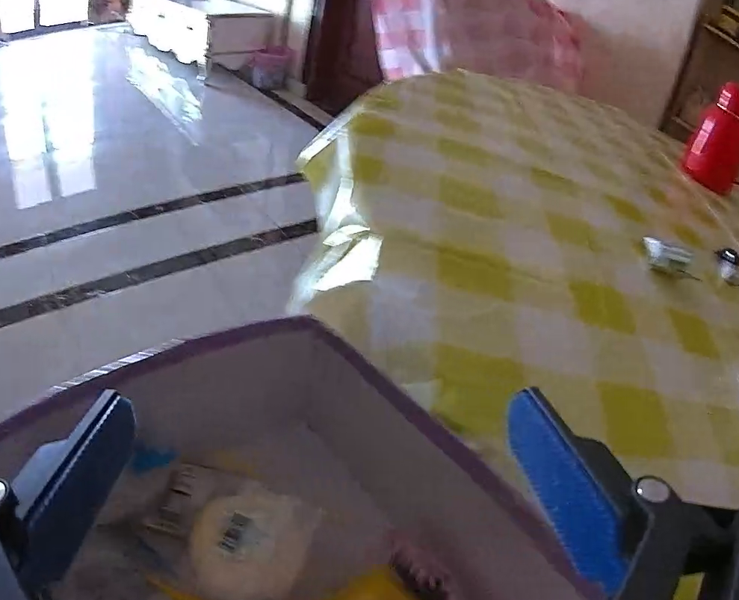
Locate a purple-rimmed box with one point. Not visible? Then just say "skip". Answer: x=378, y=383
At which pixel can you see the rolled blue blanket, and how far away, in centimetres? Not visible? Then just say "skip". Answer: skip
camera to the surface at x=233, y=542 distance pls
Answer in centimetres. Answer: 23.0 centimetres.
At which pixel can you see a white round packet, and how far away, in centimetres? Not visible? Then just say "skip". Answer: x=242, y=545, 23.0 centimetres
